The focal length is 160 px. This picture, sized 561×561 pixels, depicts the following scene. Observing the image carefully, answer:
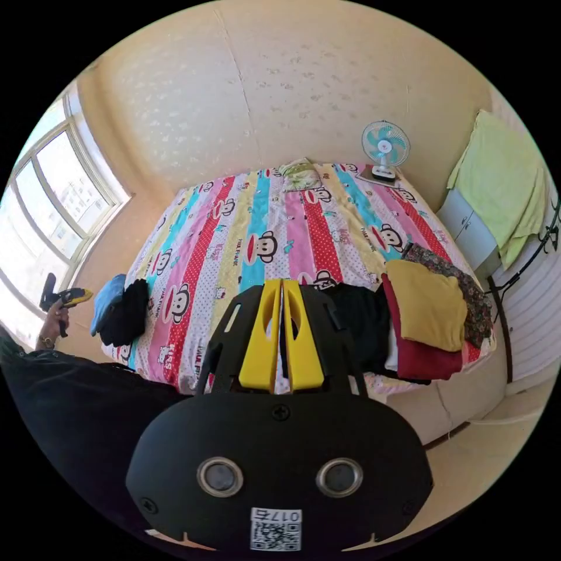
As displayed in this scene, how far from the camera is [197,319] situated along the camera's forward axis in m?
0.577

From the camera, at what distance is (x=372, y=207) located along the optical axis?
74.6 cm

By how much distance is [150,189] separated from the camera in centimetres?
114.6

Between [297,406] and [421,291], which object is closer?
[297,406]

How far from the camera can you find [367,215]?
0.721 metres

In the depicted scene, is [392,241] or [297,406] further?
[392,241]

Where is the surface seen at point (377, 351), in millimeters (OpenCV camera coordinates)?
(246, 164, 361)

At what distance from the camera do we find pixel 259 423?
4.1 centimetres

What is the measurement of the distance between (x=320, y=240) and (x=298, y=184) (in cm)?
50.2

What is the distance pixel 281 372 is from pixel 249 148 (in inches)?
56.03

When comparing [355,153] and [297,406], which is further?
[355,153]

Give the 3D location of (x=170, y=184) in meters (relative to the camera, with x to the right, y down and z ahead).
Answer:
(-1.078, -0.992, 1.193)

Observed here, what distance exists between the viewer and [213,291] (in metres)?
0.630

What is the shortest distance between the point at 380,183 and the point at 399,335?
1029 millimetres

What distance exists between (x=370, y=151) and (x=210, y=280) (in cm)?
127.3

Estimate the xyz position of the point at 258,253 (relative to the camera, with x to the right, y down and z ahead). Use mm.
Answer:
(-101, -147, 696)

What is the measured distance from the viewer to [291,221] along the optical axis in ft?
2.527

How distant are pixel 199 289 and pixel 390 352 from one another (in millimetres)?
716

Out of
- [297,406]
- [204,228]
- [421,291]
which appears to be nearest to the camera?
[297,406]

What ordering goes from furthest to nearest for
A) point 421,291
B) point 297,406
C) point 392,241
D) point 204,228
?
point 204,228 → point 392,241 → point 421,291 → point 297,406

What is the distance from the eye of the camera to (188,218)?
0.956 m

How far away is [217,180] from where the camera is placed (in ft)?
3.841

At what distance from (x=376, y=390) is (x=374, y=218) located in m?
0.749
